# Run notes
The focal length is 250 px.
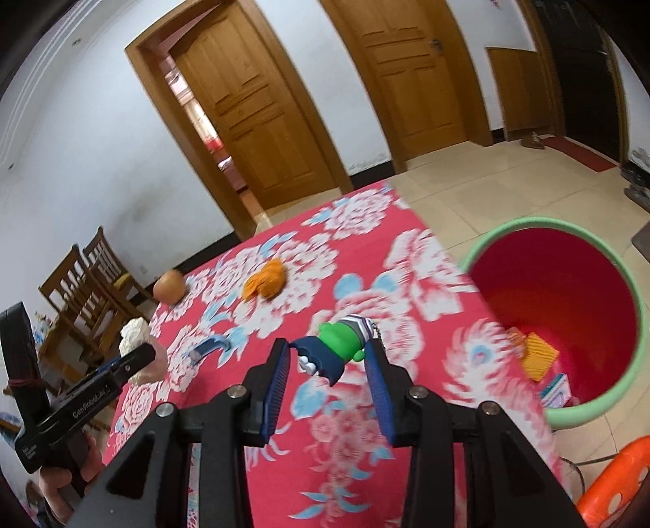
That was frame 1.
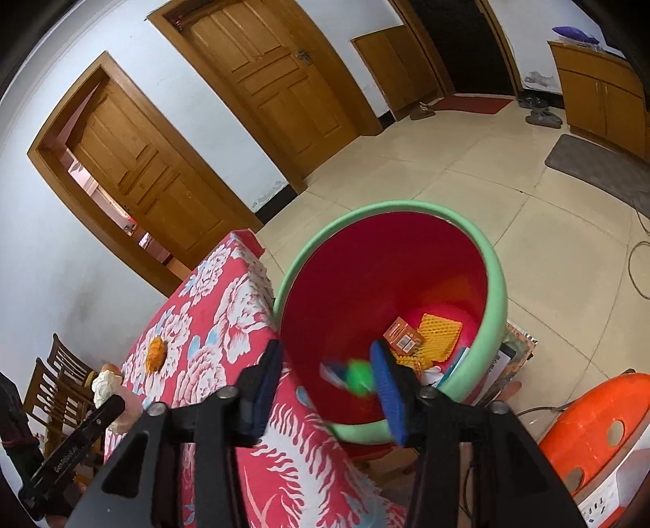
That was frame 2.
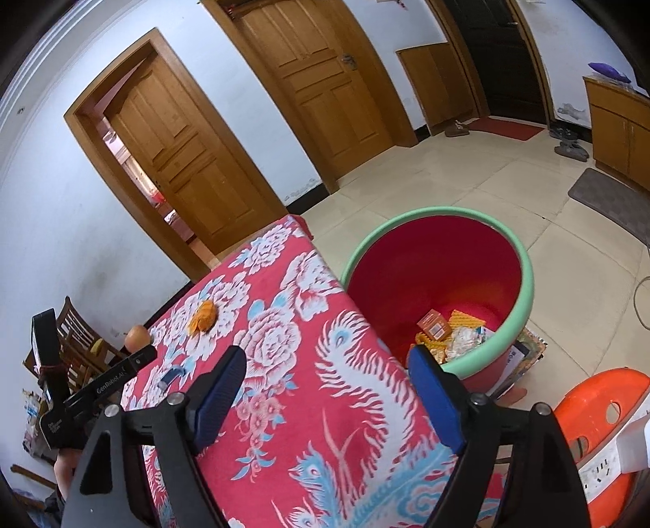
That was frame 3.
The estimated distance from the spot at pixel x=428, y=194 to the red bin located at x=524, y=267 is 129.2 cm.
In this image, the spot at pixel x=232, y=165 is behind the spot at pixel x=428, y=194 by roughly 42.3 cm.
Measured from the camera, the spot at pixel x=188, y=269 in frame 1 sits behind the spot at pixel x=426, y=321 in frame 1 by 186.4 cm.
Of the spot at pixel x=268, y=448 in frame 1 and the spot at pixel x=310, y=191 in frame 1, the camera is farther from the spot at pixel x=310, y=191 in frame 1.
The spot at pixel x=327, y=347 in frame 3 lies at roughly 23.7 cm from the camera.
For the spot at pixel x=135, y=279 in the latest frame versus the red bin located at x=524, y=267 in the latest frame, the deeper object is the spot at pixel x=135, y=279 in the latest frame.
